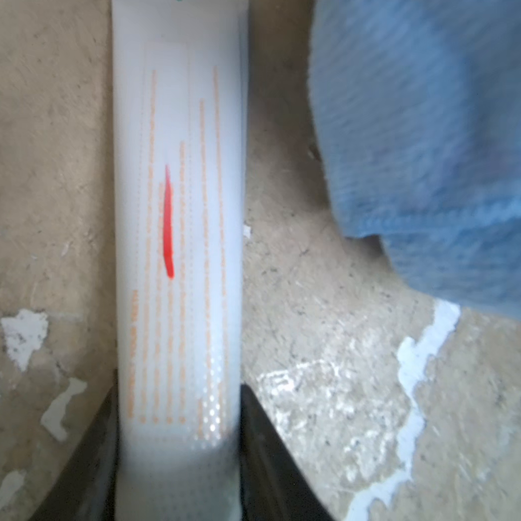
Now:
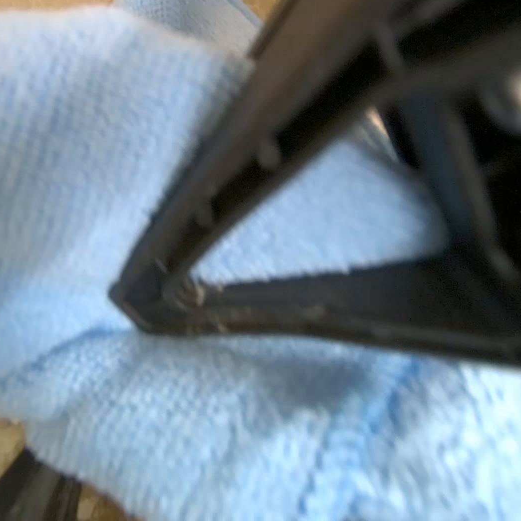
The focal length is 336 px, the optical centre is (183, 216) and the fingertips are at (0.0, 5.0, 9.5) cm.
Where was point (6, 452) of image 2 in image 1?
[49, 470]
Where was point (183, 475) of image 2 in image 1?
out of view
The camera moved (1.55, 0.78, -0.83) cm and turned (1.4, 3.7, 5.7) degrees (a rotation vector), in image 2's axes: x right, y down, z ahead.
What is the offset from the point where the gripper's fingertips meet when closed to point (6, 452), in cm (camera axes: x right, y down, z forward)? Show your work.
Match in image 1: (49, 470)
Lens distortion: small
Without the rotation = (49, 470) rotated by (-1.4, -3.7, -5.7) degrees = (48, 504)
Shift in y = 504 - 452 = 52 px
Pixels from centre = 504 - 216 = 288 px
Depth = (focal length × move down - pixels from centre × move ahead) / shift = (336 × 0.78 - 288 × (-0.83)) / 52 = (262.08 - (-239.04)) / 52 = 501.12 / 52 = 9.6 cm
Right of the camera ≈ -5.1 cm
Down from the camera ≈ 6.4 cm
Offset = (right, down, depth) - fingertips = (-5.1, 6.4, 9.6) - (0.0, 5.0, 9.5) = (-5.1, 1.4, 0.1) cm
Is that point where the fingertips would close? no
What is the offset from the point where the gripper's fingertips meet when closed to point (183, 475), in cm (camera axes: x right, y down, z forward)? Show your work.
Match in image 1: out of view, so can't triangulate
Depth ≈ 4.9 cm
Right of the camera ≈ 0.0 cm
Down from the camera ≈ 3.6 cm
Offset = (right, down, depth) - fingertips = (0.0, 3.6, 4.9) - (0.0, 5.0, 9.5) = (0.0, -1.4, -4.6) cm
Is that point where the fingertips would close? no
